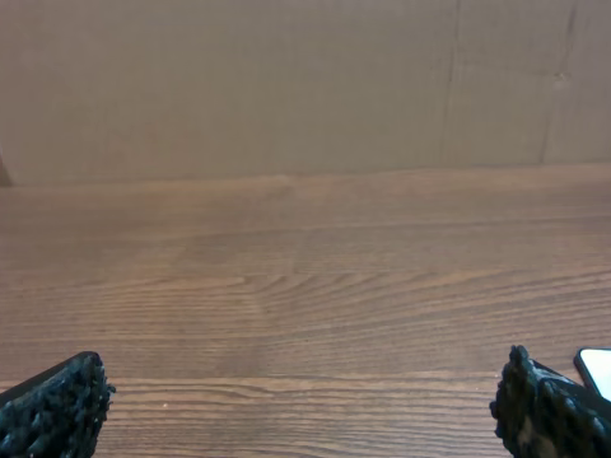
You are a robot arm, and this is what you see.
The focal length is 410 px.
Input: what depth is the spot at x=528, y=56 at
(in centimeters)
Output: 53.4 cm
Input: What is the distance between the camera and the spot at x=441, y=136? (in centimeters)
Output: 59.0 cm
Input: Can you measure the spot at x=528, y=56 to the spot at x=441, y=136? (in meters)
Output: 0.147 m
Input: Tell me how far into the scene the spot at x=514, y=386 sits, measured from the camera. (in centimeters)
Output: 9.3 cm
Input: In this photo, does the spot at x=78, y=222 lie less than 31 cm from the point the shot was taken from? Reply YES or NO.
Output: NO
